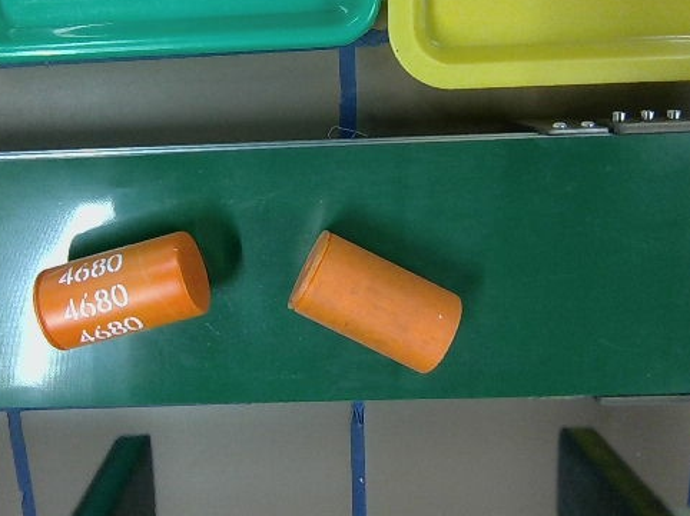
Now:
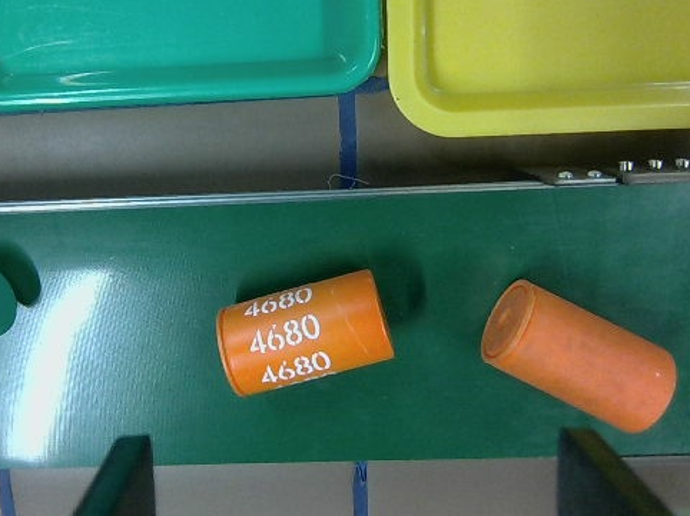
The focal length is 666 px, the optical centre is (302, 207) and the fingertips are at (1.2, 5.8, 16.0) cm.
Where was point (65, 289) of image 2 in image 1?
[57, 233]
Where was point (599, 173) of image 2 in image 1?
[592, 123]
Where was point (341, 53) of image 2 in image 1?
[342, 5]
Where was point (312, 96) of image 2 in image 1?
[314, 48]
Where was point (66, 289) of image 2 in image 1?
[59, 233]
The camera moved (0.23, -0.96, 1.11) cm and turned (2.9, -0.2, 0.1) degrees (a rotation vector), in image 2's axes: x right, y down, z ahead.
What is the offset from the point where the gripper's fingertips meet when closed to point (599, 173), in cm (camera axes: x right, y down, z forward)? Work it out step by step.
Match in image 1: (592, 123)
Lens distortion: small
Corrected for the turn = (592, 123) rotated by (-2.9, 0.2, -0.1) degrees = (593, 156)
Shift in y = 156 - 173 = -17 px
Pixels from centre = 156 - 207 = -51 px
Depth = (focal length * move down - pixels from centre * move ahead) / shift = (666 * (-0.96) - (-51) * 1.11) / (-17) = (-639.36 - (-56.61)) / (-17) = -582.75 / (-17) = 34.3 cm
Right of the camera = (x - centre x) * depth / focal length = (599 - 302) * 34.3 / 666 = 15.3 cm
Down from the camera = (y - centre y) * depth / focal length = (173 - 207) * 34.3 / 666 = -1.8 cm
From the fingertips = (right, down, depth) - fingertips = (15.3, -1.8, 34.3) - (1.2, 5.8, 16.0) = (14.1, -7.6, 18.3) cm
Between the fingers? no
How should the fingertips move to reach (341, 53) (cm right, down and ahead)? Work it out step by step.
Match in image 1: (342, 5)
Lens distortion: small
Corrected for the turn = (342, 5) rotated by (-2.9, 0.2, -0.1) degrees = (343, 41)
Shift in y = 41 - 53 = -12 px
Pixels from centre = 41 - 207 = -166 px
Depth = (focal length * move down - pixels from centre * move ahead) / shift = (666 * (-0.96) - (-166) * 1.11) / (-12) = (-639.36 - (-184.26)) / (-12) = -455.1 / (-12) = 37.9 cm
Right of the camera = (x - centre x) * depth / focal length = (341 - 302) * 37.9 / 666 = 2.2 cm
Down from the camera = (y - centre y) * depth / focal length = (53 - 207) * 37.9 / 666 = -8.8 cm
From the fingertips = (right, down, depth) - fingertips = (2.2, -8.8, 37.9) - (1.2, 5.8, 16.0) = (1.0, -14.6, 21.9) cm
Between the fingers? no
